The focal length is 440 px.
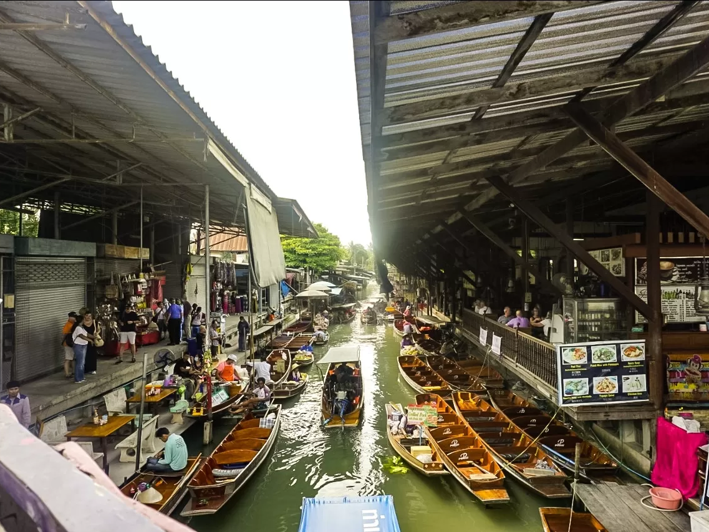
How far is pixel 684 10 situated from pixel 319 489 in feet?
29.6

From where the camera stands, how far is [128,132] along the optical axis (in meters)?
6.64

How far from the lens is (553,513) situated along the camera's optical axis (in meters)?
6.34

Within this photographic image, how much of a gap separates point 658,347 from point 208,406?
30.6 feet

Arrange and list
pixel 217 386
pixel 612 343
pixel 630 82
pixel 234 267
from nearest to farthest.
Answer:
pixel 630 82 < pixel 612 343 < pixel 217 386 < pixel 234 267

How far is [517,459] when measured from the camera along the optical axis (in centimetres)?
844

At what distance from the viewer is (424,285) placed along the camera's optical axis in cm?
3662

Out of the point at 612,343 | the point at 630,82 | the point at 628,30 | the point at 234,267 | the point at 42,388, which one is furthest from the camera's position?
the point at 234,267

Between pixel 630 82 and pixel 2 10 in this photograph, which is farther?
pixel 630 82

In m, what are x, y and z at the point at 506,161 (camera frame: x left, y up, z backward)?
(-2.65, 1.83, -7.63)

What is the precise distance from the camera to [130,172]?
32.4 feet

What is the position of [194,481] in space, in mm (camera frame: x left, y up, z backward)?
(2707, -3673, -7641)

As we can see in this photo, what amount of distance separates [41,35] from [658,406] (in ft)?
30.5

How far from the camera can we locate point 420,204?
425 inches

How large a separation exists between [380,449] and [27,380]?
7988 millimetres

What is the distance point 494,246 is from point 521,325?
7088 millimetres

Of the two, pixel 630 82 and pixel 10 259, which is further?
pixel 10 259

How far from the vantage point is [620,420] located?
793 cm

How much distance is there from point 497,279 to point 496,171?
9.29 metres

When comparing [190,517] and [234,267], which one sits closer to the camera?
[190,517]

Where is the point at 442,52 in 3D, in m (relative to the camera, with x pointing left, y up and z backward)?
(-0.69, 1.68, -3.44)

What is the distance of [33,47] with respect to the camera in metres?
4.06

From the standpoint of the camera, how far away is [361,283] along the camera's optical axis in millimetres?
57345
